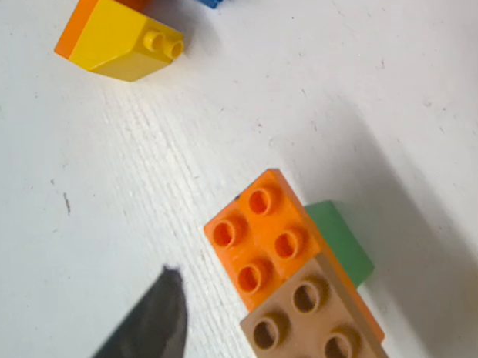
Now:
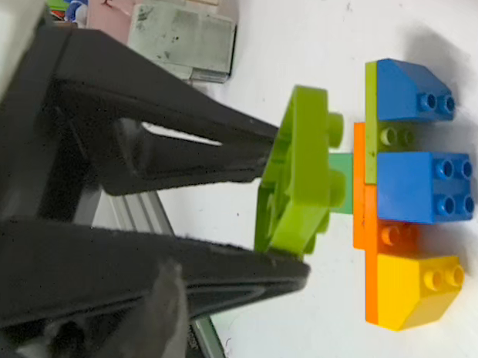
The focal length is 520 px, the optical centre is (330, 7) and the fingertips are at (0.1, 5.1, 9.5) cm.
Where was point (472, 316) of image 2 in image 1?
[170, 90]
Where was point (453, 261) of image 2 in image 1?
[177, 36]
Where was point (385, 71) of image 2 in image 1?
out of view
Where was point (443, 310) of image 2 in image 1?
[143, 75]
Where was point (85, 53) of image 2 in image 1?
out of view
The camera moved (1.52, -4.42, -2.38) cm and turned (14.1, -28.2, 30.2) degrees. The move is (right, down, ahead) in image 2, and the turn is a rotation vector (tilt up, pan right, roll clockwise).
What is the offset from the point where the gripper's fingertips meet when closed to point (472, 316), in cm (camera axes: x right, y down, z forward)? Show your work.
In image 1: (170, 90)
Lens distortion: small, but non-square pixels can throw off triangulation
Estimated depth ~ 25.4 cm
Right of the camera ~ 7.0 cm
Down from the camera ~ 14.1 cm
From the fingertips = (right, down, depth) - fingertips = (7.0, 14.1, 25.4) - (0.1, 5.1, 9.5) = (6.9, 9.0, 15.9) cm
Would closing now pinch that exact spot? no
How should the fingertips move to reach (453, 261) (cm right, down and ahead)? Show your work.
In image 1: (177, 36)
Lens distortion: small, but non-square pixels can throw off triangulation
Estimated depth ~ 25.8 cm
Right of the camera ~ 6.1 cm
Down from the camera ~ 11.8 cm
From the fingertips = (right, down, depth) - fingertips = (6.1, 11.8, 25.8) - (0.1, 5.1, 9.5) = (6.0, 6.7, 16.3) cm
Would closing now pinch that exact spot? no
